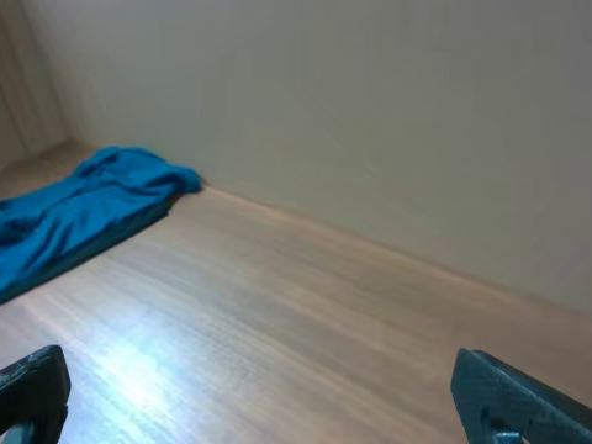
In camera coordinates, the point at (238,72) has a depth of 580mm.
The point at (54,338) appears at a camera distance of 487mm.
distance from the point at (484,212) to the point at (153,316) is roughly 441mm
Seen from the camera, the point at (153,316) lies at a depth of 517mm.
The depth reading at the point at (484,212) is 508mm.
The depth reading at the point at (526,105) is 416mm.
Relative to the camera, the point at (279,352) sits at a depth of 475mm.
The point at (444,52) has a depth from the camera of 427mm.
